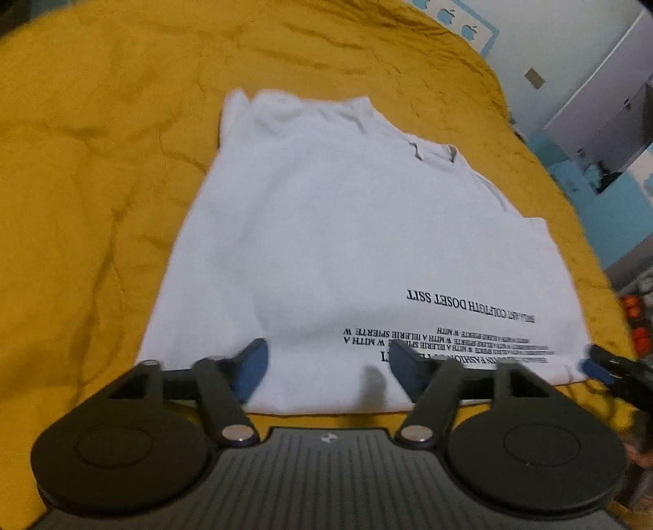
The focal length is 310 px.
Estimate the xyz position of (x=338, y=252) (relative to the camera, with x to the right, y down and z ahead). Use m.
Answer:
(0.006, -0.013, 0.198)

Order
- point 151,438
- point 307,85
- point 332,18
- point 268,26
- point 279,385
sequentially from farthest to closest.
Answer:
point 332,18 > point 268,26 > point 307,85 > point 279,385 > point 151,438

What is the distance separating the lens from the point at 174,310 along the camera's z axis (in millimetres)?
139

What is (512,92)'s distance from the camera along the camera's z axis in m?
1.631

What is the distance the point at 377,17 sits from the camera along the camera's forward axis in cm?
103.3

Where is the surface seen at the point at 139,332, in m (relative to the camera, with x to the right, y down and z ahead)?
(-0.091, 0.028, 0.126)

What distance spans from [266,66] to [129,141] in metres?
0.271

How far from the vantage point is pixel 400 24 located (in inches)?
42.84

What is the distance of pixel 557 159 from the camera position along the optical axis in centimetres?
169.9

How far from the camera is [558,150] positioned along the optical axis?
168.1cm

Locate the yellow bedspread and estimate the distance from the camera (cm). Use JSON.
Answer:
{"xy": [102, 143], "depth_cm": 16.1}

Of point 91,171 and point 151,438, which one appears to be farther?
point 91,171

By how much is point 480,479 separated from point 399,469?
17mm

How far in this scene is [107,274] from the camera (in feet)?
0.425

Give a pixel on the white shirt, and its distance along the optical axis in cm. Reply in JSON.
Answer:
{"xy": [347, 245], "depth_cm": 20.5}

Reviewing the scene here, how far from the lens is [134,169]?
166mm

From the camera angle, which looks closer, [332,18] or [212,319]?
[212,319]

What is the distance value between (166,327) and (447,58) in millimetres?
1660

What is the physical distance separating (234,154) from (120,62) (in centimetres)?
22.2
